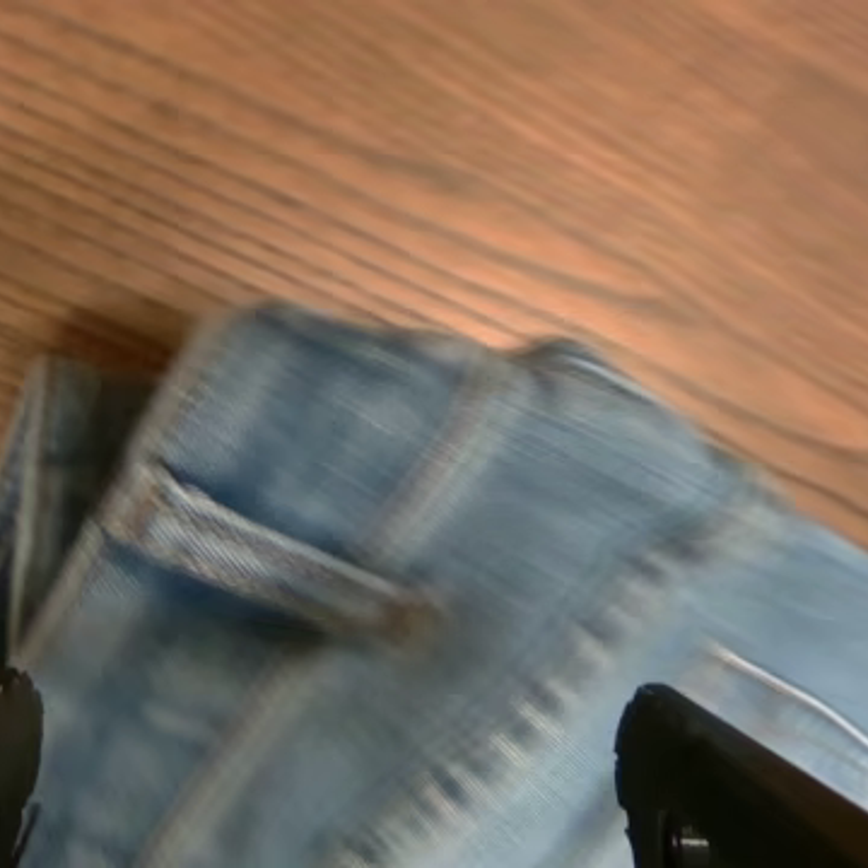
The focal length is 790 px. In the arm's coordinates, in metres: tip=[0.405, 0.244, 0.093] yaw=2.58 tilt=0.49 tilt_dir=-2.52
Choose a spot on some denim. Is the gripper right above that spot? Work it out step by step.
Denim: at (345, 562)
Going straight down, the gripper lands at: (254, 577)
Offset right in the image ≈ 0.023 m
Offset up in the image ≈ 0.003 m
Image right, in the arm's axes = (cos(yaw), sin(yaw)) = (cos(2.58), sin(2.58)) = (-0.846, 0.533)
Image up, in the arm's axes = (-sin(yaw), cos(yaw)) = (-0.533, -0.846)
Move = offset right * image right + offset up * image up = 0.023 * (-0.846, 0.533) + 0.003 * (-0.533, -0.846) = (-0.021, 0.010) m
New position = tip + move = (0.405, 0.244) + (-0.021, 0.010) = (0.384, 0.254) m
Distance to move = sqrt((-0.021)^2 + 0.010^2) = 0.023 m
Lined up (within 0.02 m)? 0.023 >= 0.02, so no
